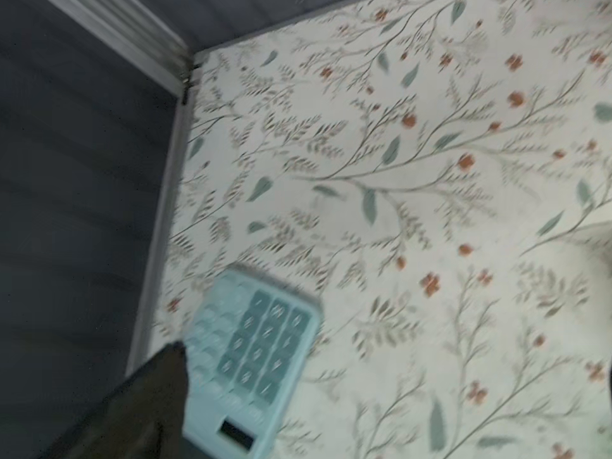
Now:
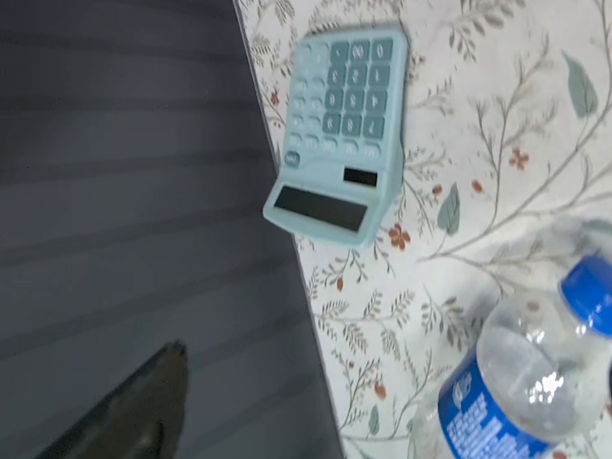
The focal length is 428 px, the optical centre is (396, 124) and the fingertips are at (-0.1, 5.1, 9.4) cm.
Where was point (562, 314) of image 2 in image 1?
out of view
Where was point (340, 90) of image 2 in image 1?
[247, 338]
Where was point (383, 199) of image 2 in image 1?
out of view
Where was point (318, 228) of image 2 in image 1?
out of view
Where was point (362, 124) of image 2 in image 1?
[257, 381]
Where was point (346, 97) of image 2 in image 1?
[251, 347]
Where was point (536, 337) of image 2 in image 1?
out of view
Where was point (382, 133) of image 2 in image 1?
[272, 399]
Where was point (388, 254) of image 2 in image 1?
out of view
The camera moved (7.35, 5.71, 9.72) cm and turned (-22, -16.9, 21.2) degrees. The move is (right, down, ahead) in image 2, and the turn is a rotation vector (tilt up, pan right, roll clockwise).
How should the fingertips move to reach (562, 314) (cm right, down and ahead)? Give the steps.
Match in image 1: out of view, so can't triangulate
Depth by eye ≈ 19.8 cm
Right of the camera ≈ 7.7 cm
Down from the camera ≈ 8.2 cm
From the fingertips = (right, down, depth) - fingertips = (7.7, 8.2, 19.8) - (-0.1, 5.1, 9.4) = (7.8, 3.1, 10.4) cm
Between the fingers? no
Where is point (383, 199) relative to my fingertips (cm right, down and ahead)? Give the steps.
Match in image 1: out of view, so can't triangulate
Depth by eye ≈ 28.5 cm
Right of the camera ≈ -0.9 cm
Down from the camera ≈ 4.7 cm
From the fingertips = (right, down, depth) - fingertips = (-0.9, 4.7, 28.5) - (-0.1, 5.1, 9.4) = (-0.8, -0.4, 19.1) cm
Between the fingers? no
